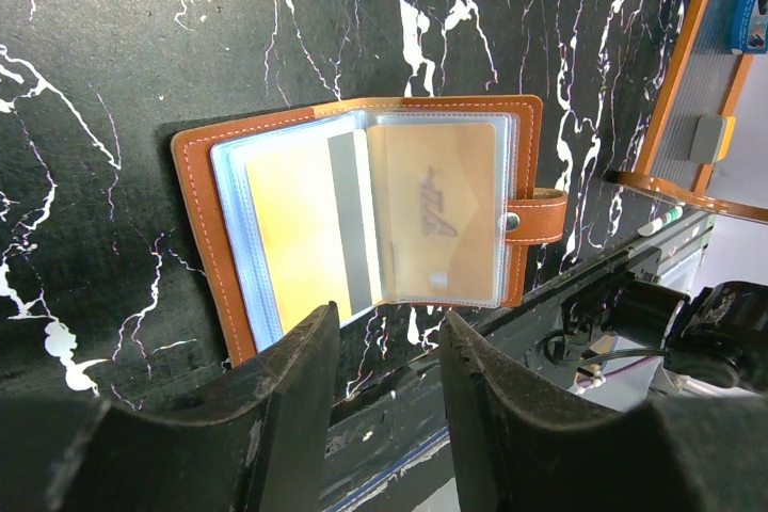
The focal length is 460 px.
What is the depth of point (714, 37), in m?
0.400
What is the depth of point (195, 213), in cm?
16.0
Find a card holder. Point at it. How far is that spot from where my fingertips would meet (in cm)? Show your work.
Where the fingertips would meet: pixel (385, 315), depth: about 14.9 cm
Card holder: pixel (355, 196), depth: about 20.0 cm
Forward = object depth - fingertip depth = 20.0 - 14.9 = 5.1 cm
Right of the fingertips: about -1.4 cm
Down from the fingertips: about -4.5 cm
Total distance = sqrt(forward^2 + right^2 + down^2) = sqrt(5.1^2 + (-1.4)^2 + (-4.5)^2) = 6.9 cm
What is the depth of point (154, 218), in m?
0.159
